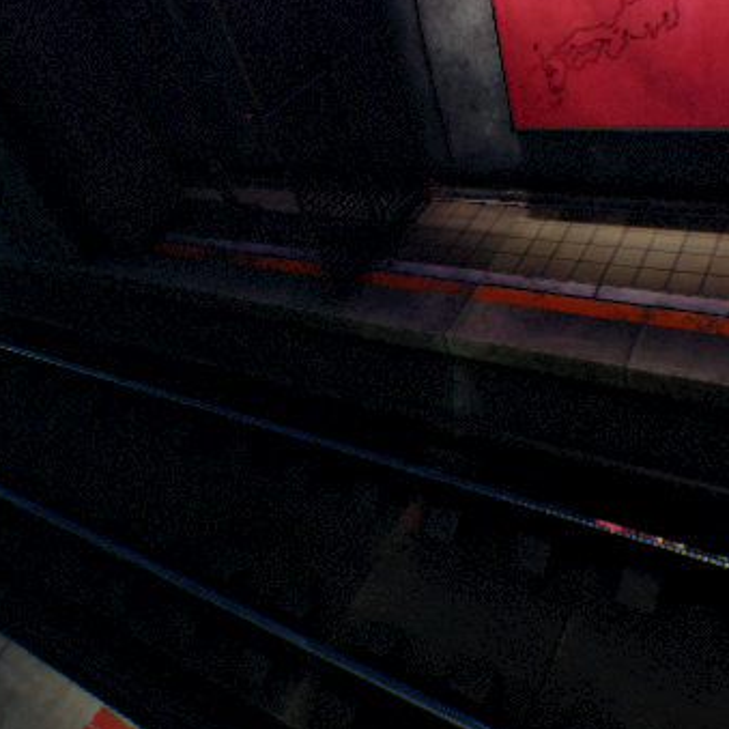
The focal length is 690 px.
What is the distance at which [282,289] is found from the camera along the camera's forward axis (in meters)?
9.20

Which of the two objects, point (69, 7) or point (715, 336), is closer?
point (715, 336)

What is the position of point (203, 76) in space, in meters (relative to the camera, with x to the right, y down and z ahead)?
(-2.47, -4.55, 10.82)

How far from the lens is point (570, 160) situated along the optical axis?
8.30 m

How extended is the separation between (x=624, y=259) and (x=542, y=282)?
37.9 inches

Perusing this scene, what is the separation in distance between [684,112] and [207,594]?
6762 millimetres

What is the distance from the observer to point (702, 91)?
624 centimetres

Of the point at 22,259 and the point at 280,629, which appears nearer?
the point at 280,629

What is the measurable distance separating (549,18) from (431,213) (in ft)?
10.9

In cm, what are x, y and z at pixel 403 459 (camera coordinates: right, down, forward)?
(49, 106, 797)

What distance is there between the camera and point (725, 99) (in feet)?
20.3

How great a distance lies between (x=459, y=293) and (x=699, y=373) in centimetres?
289

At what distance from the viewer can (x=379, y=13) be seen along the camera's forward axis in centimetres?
814

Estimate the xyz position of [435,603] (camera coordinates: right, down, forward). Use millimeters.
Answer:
(722, 2264, 6698)

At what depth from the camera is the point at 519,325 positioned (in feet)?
23.9

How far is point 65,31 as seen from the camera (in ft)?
31.1

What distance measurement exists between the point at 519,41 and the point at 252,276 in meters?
4.69

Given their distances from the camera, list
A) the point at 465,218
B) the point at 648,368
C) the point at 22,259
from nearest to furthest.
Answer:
the point at 648,368 < the point at 465,218 < the point at 22,259

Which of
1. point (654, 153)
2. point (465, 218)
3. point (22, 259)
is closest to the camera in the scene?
point (654, 153)

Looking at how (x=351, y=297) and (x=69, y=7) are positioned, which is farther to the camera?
(x=69, y=7)

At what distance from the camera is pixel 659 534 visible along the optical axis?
6.28m

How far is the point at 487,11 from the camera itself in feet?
24.8

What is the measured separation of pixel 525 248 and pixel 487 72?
2.19 metres
